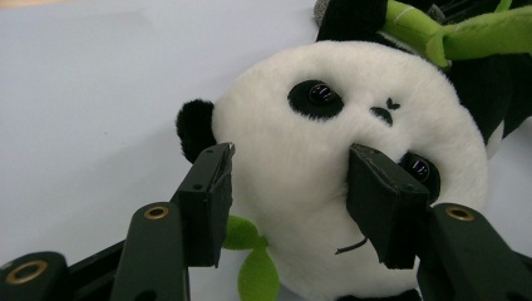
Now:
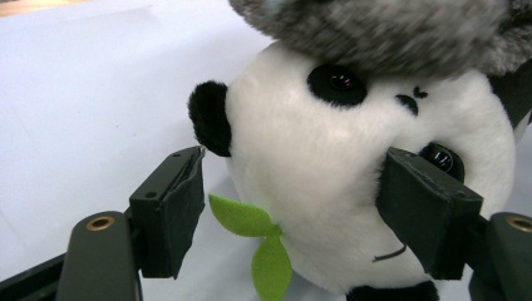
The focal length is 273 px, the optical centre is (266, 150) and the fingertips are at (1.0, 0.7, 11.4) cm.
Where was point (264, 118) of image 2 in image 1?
[247, 134]
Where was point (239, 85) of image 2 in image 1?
[224, 103]
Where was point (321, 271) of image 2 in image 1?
[307, 282]
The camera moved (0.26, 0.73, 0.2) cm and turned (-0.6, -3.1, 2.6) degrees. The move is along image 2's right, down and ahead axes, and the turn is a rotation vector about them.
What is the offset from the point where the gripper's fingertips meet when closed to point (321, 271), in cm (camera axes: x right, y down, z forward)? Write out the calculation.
Same point in image 1: (307, 282)
Lens distortion: small
With the camera's turn undone = (307, 282) rotated by (0.6, 3.1, -2.6) degrees = (328, 277)
Parallax in x = 328 - 321 = 7 px, too small to triangulate
Depth ≈ 10.7 cm
Right of the camera = (x - centre x) * depth / focal length = (321 - 266) * 10.7 / 273 = 2.2 cm
Down from the camera = (y - centre y) * depth / focal length = (271 - 150) * 10.7 / 273 = 4.7 cm
Offset = (right, down, depth) - fingertips = (2.2, 4.7, 10.7) - (1.0, 0.7, 11.4) = (1.2, 4.0, -0.7) cm
If I closed now, would that point be between the fingertips? no
